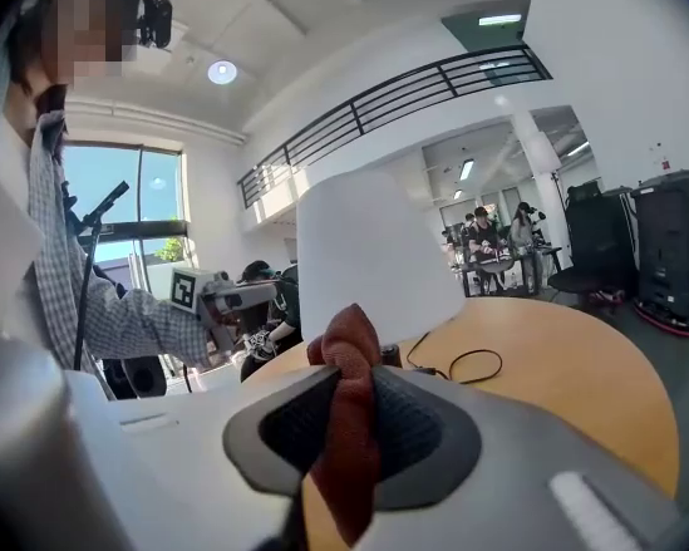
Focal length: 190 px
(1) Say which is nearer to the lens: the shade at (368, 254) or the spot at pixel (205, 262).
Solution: The shade at (368, 254).
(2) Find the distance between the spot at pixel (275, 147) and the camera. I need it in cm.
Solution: ~322.5 cm.
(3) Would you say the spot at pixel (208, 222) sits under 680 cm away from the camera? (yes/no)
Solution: Yes.
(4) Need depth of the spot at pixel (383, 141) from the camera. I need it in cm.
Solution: ~225.8 cm.
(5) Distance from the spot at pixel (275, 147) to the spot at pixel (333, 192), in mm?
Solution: ~4124 mm.
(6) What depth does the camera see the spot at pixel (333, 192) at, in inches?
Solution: ~7.1 in.
